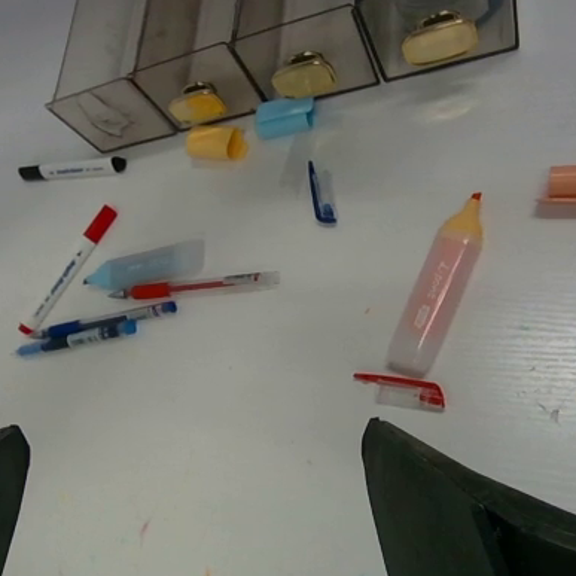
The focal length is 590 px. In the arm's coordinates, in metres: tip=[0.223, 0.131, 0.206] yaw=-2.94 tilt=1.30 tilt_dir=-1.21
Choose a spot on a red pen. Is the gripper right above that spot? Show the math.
Red pen: at (246, 282)
Where the gripper would land: (391, 516)
Error right in the picture ≈ -0.073 m
Error up in the picture ≈ 0.153 m
Picture right, in the arm's axes = (cos(yaw), sin(yaw)) = (cos(-2.94), sin(-2.94)) = (-0.980, -0.200)
Picture up, in the arm's axes = (-sin(yaw), cos(yaw)) = (0.200, -0.980)
Move = error right * picture right + error up * picture up = -0.073 * (-0.980, -0.200) + 0.153 * (0.200, -0.980) = (0.102, -0.135) m
Target = tip + move = (0.223, 0.131) + (0.102, -0.135) = (0.325, -0.004) m
Length of the move = sqrt(0.102^2 + (-0.135)^2) = 0.169 m
Lined up (within 0.02 m)? 0.169 >= 0.02, so no
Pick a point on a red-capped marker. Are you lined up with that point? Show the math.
Red-capped marker: at (103, 219)
Where the gripper would land: (391, 516)
Error right in the picture ≈ -0.191 m
Error up in the picture ≈ 0.238 m
Picture right, in the arm's axes = (cos(yaw), sin(yaw)) = (cos(-2.94), sin(-2.94)) = (-0.980, -0.200)
Picture up, in the arm's axes = (-sin(yaw), cos(yaw)) = (0.200, -0.980)
Move = error right * picture right + error up * picture up = -0.191 * (-0.980, -0.200) + 0.238 * (0.200, -0.980) = (0.235, -0.195) m
Target = tip + move = (0.223, 0.131) + (0.235, -0.195) = (0.458, -0.064) m
Length of the move = sqrt(0.235^2 + (-0.195)^2) = 0.305 m
Lined up (within 0.02 m)? 0.305 >= 0.02, so no
